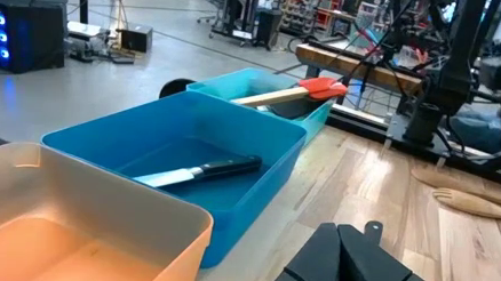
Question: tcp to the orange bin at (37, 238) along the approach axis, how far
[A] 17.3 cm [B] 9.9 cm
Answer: A

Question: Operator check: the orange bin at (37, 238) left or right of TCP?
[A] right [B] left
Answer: B

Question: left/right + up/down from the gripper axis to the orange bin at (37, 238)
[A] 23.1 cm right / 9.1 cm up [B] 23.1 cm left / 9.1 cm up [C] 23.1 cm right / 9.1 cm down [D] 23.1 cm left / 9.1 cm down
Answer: D

